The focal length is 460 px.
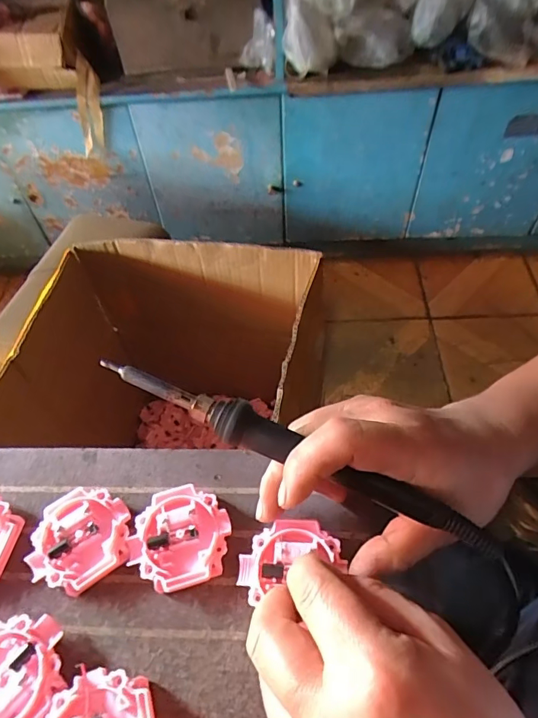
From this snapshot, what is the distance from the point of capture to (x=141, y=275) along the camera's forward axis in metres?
0.730

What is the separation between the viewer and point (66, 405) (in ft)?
2.997

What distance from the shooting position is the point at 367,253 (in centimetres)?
130.6

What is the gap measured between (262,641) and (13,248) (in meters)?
1.403

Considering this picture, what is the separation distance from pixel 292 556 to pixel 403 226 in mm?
1195

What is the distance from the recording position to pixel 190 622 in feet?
0.776

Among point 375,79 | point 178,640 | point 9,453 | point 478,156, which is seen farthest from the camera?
point 478,156

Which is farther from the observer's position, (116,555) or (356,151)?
(356,151)

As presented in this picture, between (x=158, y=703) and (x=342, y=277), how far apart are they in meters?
1.167

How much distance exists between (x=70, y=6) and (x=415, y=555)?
118.1cm

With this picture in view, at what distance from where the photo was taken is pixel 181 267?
0.710m

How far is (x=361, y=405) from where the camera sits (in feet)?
0.800

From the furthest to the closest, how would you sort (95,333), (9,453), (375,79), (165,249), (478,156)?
(478,156) > (375,79) > (95,333) > (165,249) > (9,453)

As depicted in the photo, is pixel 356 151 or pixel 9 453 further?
pixel 356 151

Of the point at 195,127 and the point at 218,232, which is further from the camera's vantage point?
the point at 218,232

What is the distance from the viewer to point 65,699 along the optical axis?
21.0 cm

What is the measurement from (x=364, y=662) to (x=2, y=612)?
0.654ft

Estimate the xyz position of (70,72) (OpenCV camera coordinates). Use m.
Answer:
(-0.402, -0.580, 0.925)

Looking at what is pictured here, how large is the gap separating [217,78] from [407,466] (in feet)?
3.449

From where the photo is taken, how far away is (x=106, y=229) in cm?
105.6

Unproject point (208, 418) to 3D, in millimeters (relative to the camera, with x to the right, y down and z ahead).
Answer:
(-30, 30, 230)

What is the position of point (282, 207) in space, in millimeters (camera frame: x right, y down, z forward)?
(35, -393, 1186)

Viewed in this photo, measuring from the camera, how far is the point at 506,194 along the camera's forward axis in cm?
117.4
